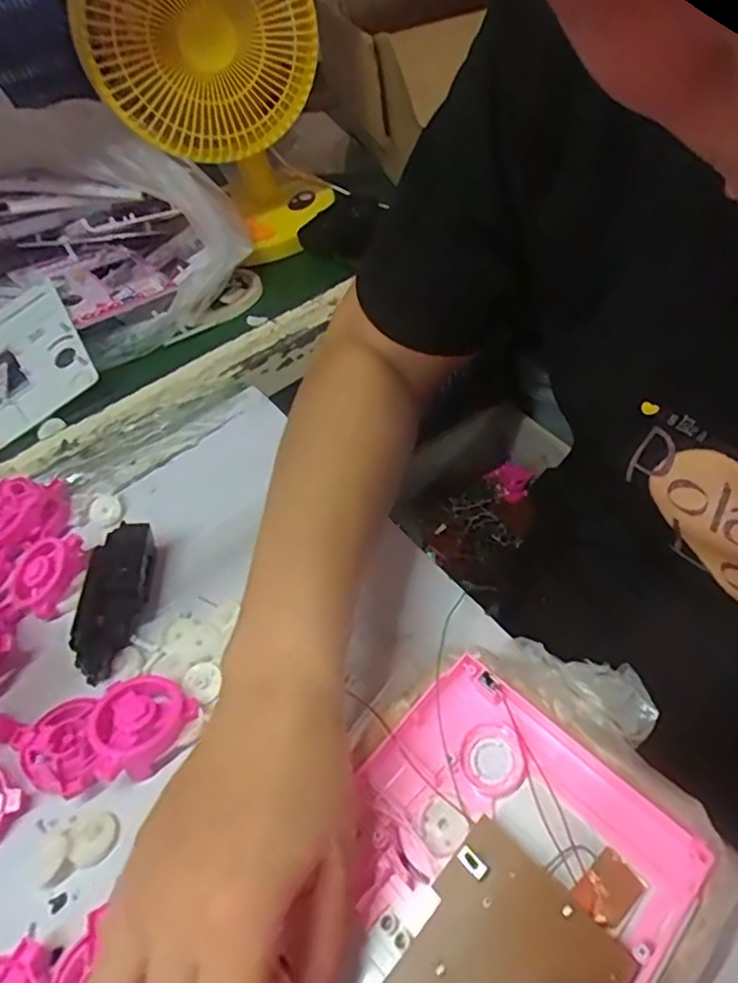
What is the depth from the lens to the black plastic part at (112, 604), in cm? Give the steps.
Opposite edges: (133, 524), (91, 686)
Real size across the line of sight ~ 10.7 cm
Size in the image = sqrt((133 - 91)**2 + (686 - 524)**2) = 167 px
Focal length ~ 630 px
Depth = focal length * real size / size in the image = 630 * 10.7 / 167 = 40.4 cm
